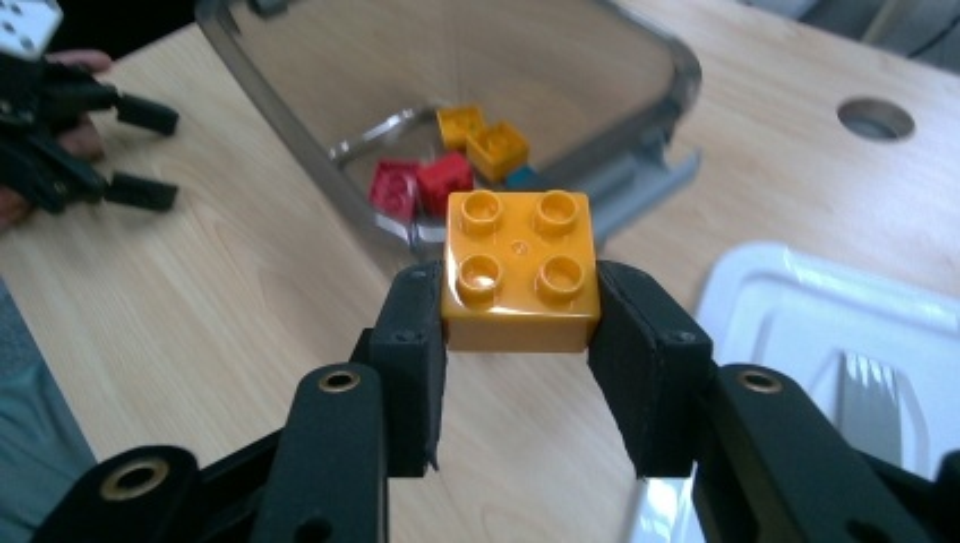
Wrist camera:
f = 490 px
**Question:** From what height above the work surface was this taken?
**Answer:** Approx. 257 millimetres.

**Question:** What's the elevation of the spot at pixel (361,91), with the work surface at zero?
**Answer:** Approx. 31 millimetres.

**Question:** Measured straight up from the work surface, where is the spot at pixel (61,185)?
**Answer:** Approx. 49 millimetres.

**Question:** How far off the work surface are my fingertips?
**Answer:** Approx. 158 millimetres.

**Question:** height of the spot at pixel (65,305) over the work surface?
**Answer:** Approx. 0 millimetres.

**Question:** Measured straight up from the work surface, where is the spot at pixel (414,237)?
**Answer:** Approx. 128 millimetres.

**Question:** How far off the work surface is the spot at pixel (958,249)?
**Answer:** Approx. 0 millimetres.

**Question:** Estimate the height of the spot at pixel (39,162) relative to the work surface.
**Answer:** Approx. 60 millimetres.

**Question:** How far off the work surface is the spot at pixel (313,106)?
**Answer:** Approx. 39 millimetres.

